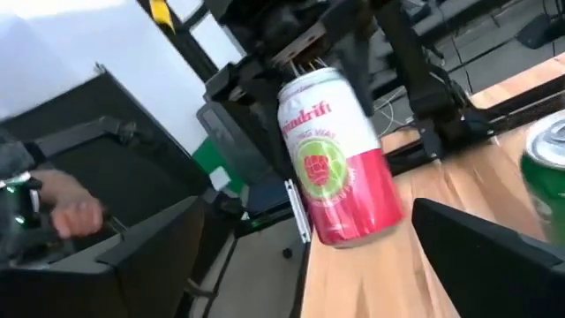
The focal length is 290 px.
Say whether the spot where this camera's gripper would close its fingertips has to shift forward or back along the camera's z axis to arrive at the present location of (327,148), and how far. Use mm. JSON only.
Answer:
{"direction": "forward", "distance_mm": 78}

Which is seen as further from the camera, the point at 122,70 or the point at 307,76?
the point at 122,70

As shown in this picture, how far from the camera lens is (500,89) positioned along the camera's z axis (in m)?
0.649

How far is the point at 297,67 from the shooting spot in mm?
236

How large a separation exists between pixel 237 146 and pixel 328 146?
173.2 centimetres

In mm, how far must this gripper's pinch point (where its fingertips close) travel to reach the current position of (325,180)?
80

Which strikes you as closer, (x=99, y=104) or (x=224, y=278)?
(x=99, y=104)

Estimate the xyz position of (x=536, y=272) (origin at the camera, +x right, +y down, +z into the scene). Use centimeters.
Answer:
(5.3, 2.4, 6.0)

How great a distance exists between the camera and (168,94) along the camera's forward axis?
103.90 inches

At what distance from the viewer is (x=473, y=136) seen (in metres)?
0.561

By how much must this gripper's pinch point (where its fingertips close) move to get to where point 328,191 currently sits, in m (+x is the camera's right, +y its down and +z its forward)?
(0.016, 0.003, 0.078)

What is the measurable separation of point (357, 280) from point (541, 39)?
103.26 inches

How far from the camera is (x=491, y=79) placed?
2171 mm

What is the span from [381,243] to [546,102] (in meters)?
0.403

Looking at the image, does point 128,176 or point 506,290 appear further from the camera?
point 128,176

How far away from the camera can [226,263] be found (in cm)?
256.6

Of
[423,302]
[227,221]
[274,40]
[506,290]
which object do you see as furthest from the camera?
[227,221]

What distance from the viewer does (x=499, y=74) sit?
2149mm

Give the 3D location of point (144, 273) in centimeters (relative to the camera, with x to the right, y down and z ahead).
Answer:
(-3.5, 2.8, 6.8)

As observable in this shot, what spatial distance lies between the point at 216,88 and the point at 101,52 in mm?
2599

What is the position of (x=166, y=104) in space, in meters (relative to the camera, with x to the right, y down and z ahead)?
(-1.118, -0.498, 2.616)

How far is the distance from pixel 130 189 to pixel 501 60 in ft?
9.791

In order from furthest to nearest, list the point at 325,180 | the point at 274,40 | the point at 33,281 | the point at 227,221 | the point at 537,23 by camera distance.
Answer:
1. the point at 537,23
2. the point at 227,221
3. the point at 274,40
4. the point at 325,180
5. the point at 33,281

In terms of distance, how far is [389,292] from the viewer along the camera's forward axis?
0.444 metres

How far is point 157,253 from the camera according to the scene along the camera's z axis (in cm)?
7.3

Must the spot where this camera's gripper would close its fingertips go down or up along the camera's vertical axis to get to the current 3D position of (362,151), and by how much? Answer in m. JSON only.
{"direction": "up", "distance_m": 0.023}

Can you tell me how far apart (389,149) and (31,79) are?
252.1 cm
